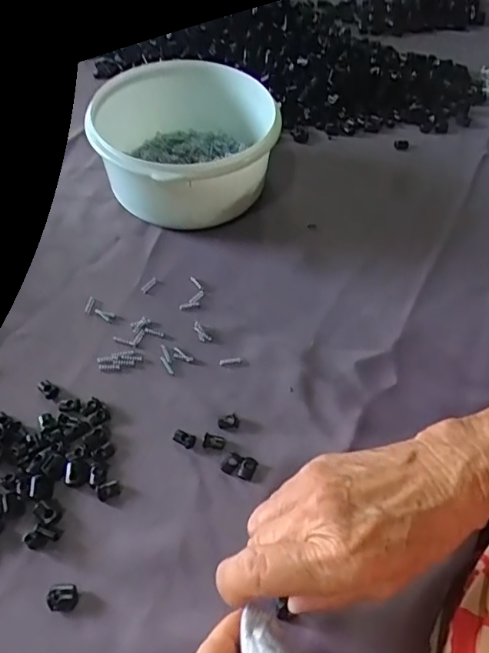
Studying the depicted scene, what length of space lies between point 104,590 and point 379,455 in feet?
0.564

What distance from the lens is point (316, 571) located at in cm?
21.9

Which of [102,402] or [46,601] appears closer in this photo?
[46,601]

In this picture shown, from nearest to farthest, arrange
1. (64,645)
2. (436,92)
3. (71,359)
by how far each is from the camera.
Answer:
(64,645)
(71,359)
(436,92)

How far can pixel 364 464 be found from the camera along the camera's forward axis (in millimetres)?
258

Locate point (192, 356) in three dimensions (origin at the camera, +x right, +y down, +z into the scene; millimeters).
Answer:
(-39, 22, 388)

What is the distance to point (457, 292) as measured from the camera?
433 millimetres

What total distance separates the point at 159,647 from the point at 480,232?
0.404 m

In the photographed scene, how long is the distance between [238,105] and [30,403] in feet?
1.044

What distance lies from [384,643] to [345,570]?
103 mm

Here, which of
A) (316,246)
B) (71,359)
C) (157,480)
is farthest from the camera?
(316,246)

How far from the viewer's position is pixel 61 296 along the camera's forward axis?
41.0 centimetres

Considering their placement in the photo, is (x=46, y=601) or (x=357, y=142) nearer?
(x=46, y=601)

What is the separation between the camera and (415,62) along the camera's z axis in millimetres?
609

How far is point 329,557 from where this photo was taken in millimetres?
220

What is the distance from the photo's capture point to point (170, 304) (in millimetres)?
414

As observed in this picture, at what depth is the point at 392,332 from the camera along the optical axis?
40.6 centimetres

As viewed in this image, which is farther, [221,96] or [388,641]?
[221,96]

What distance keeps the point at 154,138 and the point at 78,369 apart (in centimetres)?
26.4

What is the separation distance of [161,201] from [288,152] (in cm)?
16.9

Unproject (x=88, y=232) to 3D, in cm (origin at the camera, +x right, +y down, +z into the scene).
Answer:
(-13.5, -8.1, 45.1)

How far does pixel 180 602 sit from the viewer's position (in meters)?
0.292

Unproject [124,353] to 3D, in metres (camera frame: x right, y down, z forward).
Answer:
(-0.088, 0.020, 0.385)
